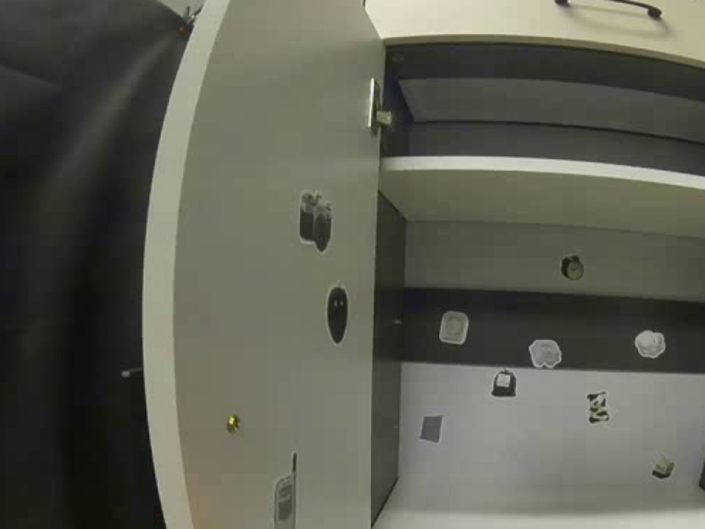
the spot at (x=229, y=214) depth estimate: 181mm.
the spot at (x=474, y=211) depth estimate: 561mm.
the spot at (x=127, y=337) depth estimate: 761mm.
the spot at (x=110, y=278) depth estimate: 755mm.
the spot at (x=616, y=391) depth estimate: 510mm.
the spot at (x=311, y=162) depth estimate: 269mm.
